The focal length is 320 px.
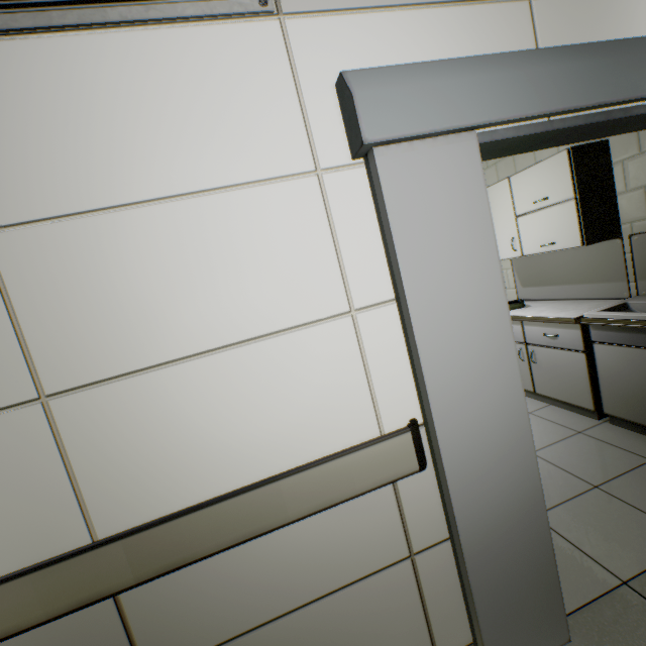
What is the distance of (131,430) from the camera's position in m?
1.03

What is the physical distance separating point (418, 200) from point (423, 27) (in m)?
0.65

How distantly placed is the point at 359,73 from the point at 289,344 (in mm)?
907

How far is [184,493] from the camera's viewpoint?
107cm

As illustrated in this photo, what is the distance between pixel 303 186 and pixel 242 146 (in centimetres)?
23

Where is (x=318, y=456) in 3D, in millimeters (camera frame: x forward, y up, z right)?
(1171, -485, -16)

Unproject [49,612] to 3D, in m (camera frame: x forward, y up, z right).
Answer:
(0.96, -0.86, -0.81)

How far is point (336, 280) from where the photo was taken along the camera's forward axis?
3.77 feet

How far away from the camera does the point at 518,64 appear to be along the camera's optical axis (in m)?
1.13

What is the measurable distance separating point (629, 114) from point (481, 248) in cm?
95

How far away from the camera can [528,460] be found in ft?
4.20

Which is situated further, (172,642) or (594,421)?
(594,421)

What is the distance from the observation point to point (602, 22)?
1341mm

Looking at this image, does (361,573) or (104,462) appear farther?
(361,573)

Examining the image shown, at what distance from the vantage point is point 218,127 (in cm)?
103

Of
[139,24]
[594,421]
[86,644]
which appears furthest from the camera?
[594,421]

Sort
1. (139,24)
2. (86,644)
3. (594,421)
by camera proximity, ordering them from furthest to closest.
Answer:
(594,421)
(86,644)
(139,24)

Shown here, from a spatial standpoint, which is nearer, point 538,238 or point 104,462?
point 104,462

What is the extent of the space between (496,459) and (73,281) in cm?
158

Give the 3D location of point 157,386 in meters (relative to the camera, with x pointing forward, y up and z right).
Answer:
(1.04, -0.20, -0.53)

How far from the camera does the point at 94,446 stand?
100cm

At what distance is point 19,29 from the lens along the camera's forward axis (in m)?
0.90

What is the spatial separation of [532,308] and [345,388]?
3074 mm
